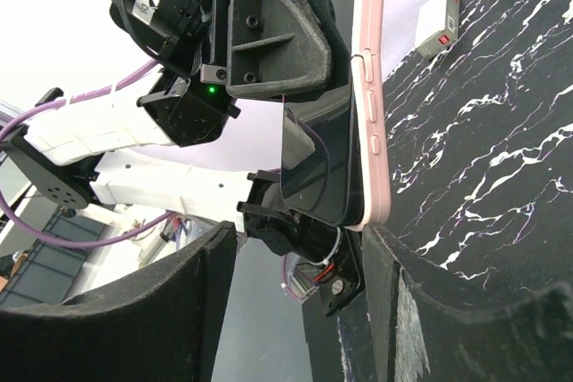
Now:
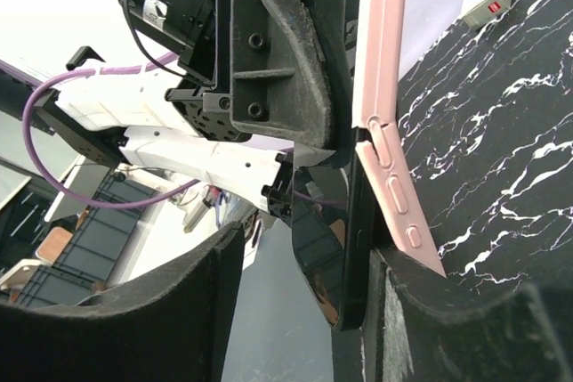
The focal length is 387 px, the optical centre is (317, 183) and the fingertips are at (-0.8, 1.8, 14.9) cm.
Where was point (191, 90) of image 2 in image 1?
[163, 91]
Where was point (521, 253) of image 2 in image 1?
[488, 249]
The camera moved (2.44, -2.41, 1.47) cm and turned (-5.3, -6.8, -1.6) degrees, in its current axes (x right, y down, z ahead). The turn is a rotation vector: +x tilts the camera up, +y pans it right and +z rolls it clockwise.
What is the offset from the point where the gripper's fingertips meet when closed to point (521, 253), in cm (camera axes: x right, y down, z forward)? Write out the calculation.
Same point in image 1: (488, 249)
Lens distortion: small
With the camera's turn undone = (488, 249) rotated by (5.3, 6.8, 1.6) degrees = (542, 221)
Parallax in y = 221 - 253 = -32 px
Pixels from centre = 221 - 183 = 38 px
Depth = (focal length * move down - pixels from centre * move ahead) / parallax = (387 * (-2.41) - 38 * 1.47) / (-32) = (-932.67 - 55.86) / (-32) = -988.53 / (-32) = 30.9 cm
Right of the camera ≈ 16.5 cm
Down from the camera ≈ 5.6 cm
Offset = (right, down, depth) - fingertips = (16.5, 5.6, 30.9) - (-0.8, 1.8, 14.9) = (17.3, 3.8, 16.0) cm
Would the fingertips close on that exact spot? no
